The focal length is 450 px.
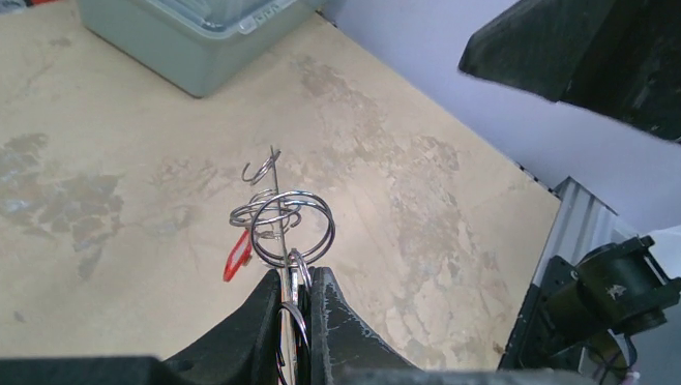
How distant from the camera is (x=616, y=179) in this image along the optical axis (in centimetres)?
72.7

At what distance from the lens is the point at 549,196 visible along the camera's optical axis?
2.366 feet

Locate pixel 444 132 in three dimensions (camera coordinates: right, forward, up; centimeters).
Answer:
(16.5, 71.6, 9.4)

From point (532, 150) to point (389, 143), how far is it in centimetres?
28.8

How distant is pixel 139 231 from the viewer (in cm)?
42.2

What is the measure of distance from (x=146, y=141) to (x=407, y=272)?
33.1 centimetres

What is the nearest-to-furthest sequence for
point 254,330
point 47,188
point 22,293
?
point 254,330, point 22,293, point 47,188

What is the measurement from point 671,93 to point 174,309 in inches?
14.93

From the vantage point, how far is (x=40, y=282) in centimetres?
36.2

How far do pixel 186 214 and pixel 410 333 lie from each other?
26.6 centimetres

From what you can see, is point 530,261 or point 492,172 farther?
point 492,172

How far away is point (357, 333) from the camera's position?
9.0 centimetres

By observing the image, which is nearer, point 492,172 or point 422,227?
point 422,227

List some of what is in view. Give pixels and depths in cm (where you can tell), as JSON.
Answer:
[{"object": "keyring", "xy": [273, 184]}, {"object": "red tag", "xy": [237, 256], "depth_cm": 44.7}]

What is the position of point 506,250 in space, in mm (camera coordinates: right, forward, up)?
(224, 606, -79)

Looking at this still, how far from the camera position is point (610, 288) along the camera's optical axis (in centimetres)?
44.8

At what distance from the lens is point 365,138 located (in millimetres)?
633

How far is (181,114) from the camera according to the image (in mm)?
530
